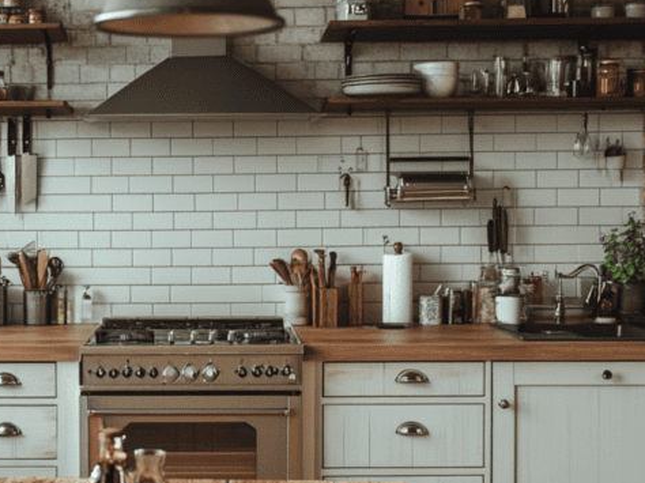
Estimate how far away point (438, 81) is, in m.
4.602
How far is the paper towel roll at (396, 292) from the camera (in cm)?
472.3
